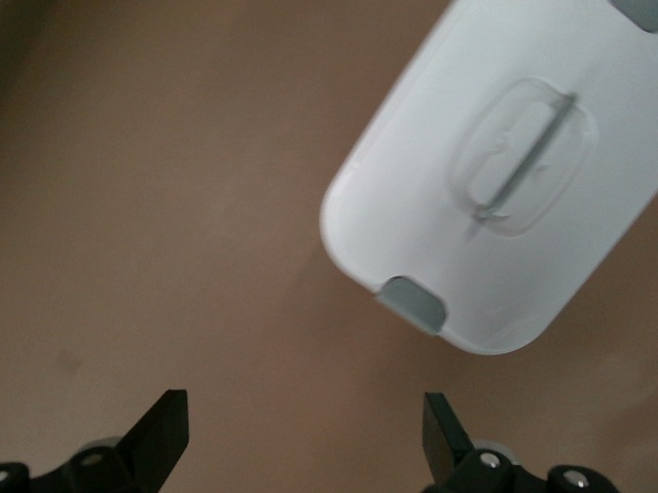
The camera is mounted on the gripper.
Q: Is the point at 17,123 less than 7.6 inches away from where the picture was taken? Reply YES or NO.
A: NO
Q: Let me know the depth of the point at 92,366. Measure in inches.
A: 20.5 inches
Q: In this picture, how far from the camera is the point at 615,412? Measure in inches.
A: 21.6 inches
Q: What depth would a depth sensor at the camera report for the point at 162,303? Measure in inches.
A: 20.0 inches
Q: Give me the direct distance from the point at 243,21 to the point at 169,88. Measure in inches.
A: 4.5 inches
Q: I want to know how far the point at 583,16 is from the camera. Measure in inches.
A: 13.0 inches
